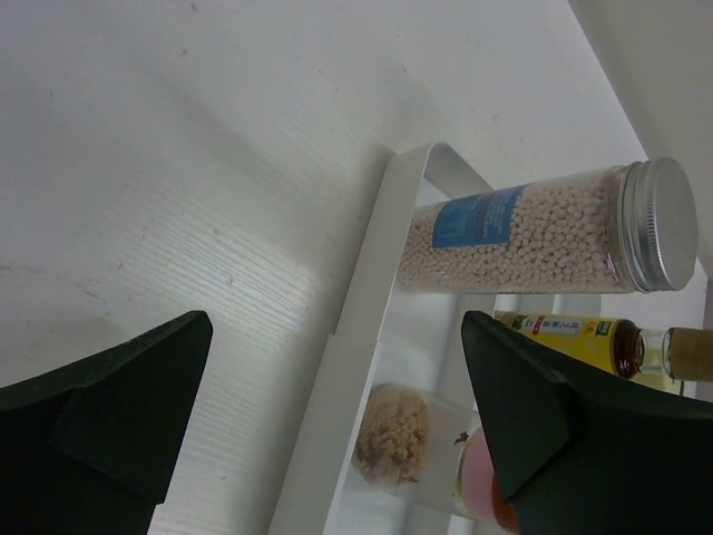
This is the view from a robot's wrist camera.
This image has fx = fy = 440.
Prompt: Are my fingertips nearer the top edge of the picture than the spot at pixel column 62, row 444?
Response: Yes.

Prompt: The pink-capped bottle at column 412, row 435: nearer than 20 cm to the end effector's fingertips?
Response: Yes.

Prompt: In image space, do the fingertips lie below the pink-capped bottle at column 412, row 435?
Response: No.

